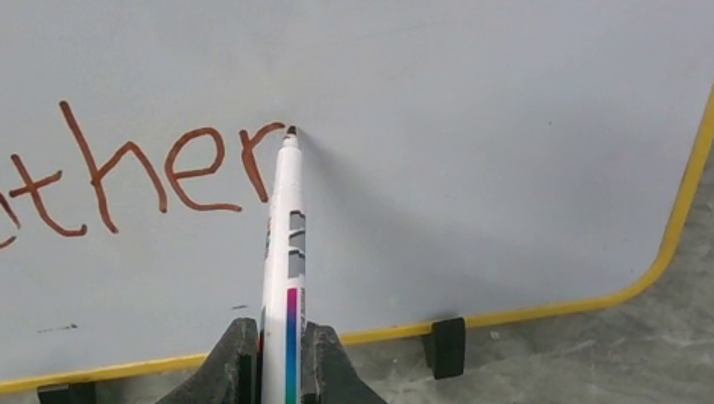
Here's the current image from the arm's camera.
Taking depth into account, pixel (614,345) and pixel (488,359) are 0.060 m apart.
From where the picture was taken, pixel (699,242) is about 0.328 m away.
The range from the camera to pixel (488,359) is 0.299 m.
